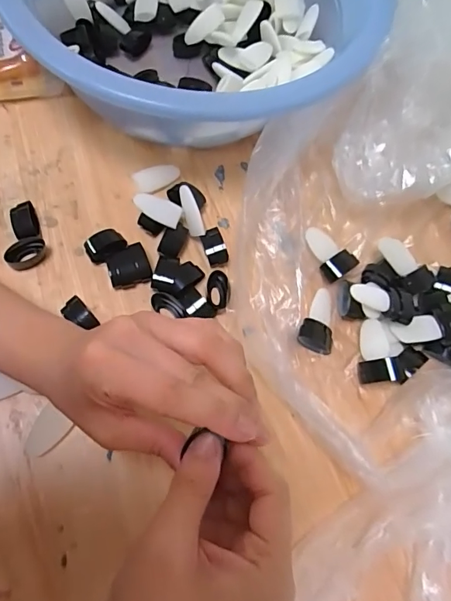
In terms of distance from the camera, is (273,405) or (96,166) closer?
(273,405)

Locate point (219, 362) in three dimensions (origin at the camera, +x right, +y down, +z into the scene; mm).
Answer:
(-6, 31, 231)

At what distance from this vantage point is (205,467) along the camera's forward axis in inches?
8.31

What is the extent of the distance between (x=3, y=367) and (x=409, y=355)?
0.308 meters

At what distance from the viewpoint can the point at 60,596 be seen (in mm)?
285

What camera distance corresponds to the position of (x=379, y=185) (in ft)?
1.314

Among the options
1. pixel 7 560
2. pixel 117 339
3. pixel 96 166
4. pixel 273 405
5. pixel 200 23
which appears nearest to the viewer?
pixel 117 339

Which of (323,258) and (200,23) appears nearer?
(323,258)

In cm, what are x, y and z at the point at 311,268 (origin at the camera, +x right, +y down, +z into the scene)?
(7.0, -3.0, 40.5)

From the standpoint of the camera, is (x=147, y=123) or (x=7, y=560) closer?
(x=7, y=560)

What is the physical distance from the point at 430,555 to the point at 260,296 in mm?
216

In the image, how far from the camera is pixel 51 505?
30.4 centimetres

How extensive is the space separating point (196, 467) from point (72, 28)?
0.454 metres

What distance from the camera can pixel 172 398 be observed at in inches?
8.06

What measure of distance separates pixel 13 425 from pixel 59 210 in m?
0.186

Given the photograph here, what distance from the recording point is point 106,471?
0.319m

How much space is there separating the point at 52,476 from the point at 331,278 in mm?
276

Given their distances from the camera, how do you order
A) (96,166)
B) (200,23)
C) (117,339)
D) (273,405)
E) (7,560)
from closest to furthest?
(117,339), (7,560), (273,405), (96,166), (200,23)

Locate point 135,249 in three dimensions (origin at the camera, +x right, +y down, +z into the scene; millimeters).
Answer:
(-81, -45, 373)

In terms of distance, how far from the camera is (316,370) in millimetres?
375

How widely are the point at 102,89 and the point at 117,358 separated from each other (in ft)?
0.688

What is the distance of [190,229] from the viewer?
38.8 cm

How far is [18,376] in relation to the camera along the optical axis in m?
0.263
